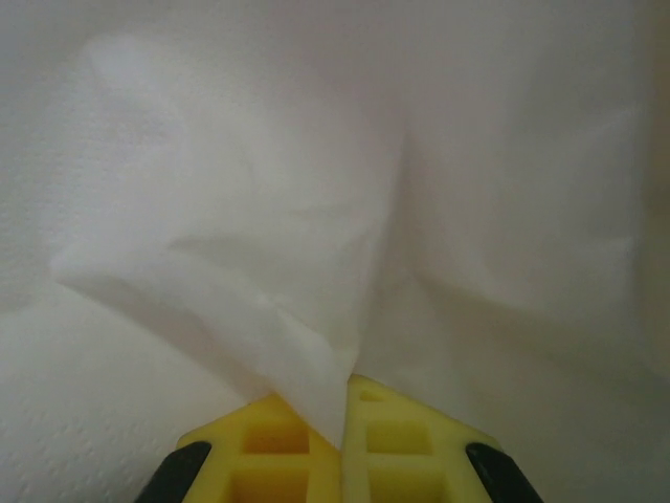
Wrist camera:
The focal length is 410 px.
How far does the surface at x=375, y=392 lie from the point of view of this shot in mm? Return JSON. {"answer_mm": 82}
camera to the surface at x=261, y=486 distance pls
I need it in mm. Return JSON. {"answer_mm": 60}
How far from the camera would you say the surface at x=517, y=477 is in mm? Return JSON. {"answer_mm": 56}
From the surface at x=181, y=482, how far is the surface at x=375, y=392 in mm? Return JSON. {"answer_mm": 39}
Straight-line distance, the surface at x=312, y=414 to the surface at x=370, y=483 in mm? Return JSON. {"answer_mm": 20}
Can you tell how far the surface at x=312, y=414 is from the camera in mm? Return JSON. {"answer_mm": 73}
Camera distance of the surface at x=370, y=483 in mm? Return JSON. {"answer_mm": 55}
